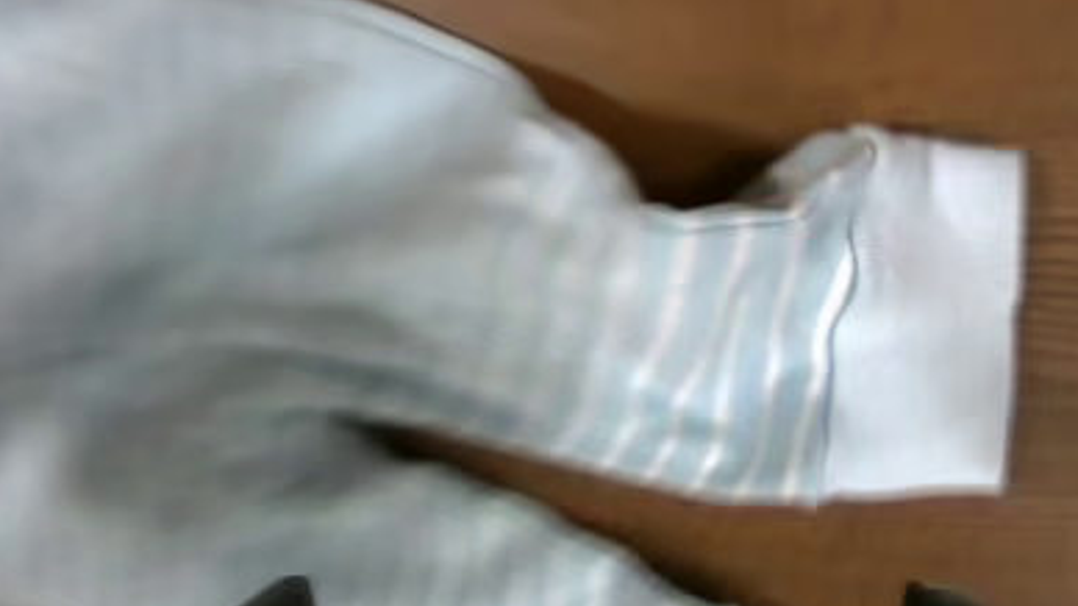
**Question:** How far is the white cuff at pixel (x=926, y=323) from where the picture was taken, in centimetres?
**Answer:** 17.5

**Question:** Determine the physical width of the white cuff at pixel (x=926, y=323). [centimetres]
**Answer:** 3.3

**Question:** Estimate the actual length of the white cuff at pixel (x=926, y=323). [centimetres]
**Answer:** 7.2

